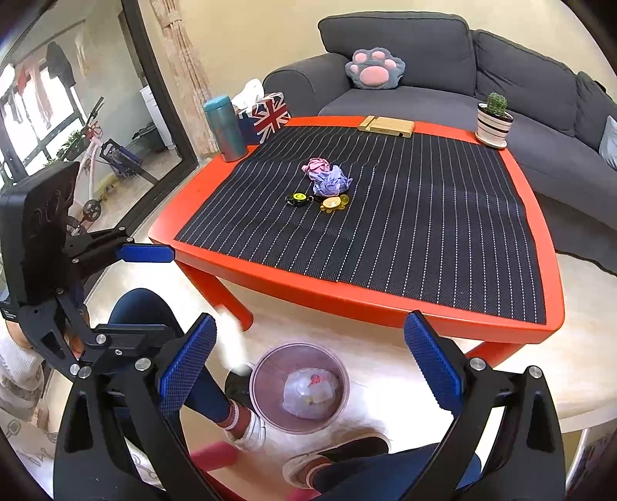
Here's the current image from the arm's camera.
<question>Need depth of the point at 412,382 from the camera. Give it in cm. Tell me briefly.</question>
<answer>55.2 cm, roughly.</answer>
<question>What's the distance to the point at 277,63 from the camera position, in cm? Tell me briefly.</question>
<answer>123.4 cm or so.</answer>
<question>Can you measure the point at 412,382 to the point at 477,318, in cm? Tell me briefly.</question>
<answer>About 47.7 cm.</answer>
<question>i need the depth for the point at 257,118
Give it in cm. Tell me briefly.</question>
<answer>Roughly 51.2 cm from the viewpoint.</answer>
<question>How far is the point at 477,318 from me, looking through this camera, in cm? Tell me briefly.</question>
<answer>20.0 cm from the camera.</answer>
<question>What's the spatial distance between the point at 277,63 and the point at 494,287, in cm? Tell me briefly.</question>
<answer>roughly 171.3 cm</answer>
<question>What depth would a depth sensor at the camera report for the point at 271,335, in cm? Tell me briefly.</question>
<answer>Maybe 73.3 cm.</answer>
